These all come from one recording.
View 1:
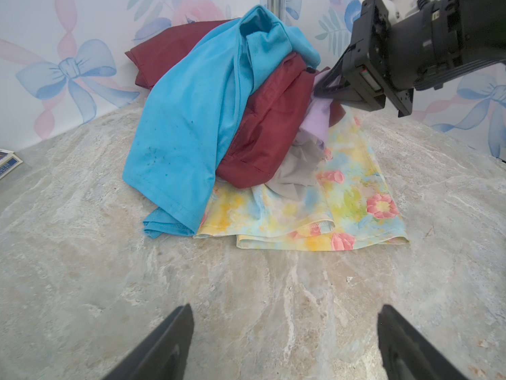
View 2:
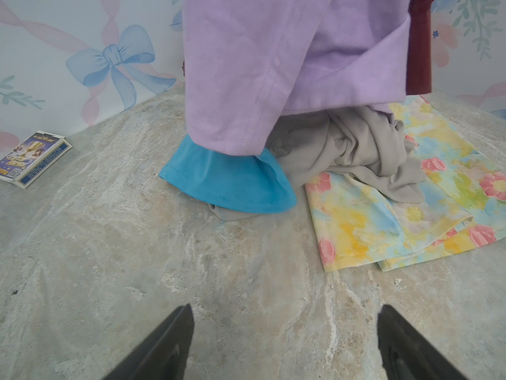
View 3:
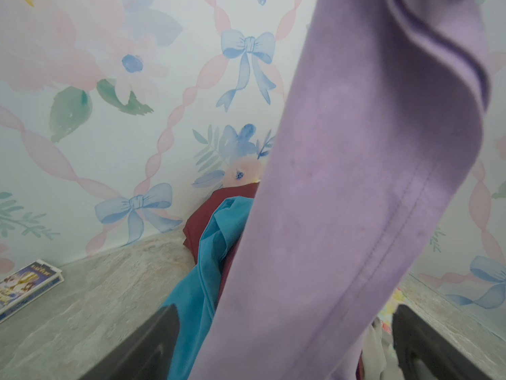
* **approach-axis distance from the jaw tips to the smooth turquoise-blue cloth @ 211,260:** 0.202 meters
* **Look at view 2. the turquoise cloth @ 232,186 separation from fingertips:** 0.217 meters
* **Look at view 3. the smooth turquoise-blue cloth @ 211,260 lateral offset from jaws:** left by 0.108 meters
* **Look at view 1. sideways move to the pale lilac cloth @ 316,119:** right by 0.044 meters
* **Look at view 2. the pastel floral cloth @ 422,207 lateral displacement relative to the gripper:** right by 0.186 meters
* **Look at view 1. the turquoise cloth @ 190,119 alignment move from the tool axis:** left by 0.127 meters; up by 0.025 meters
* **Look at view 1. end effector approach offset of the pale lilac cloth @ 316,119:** 0.232 meters
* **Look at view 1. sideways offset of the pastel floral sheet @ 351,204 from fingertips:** right by 0.106 meters
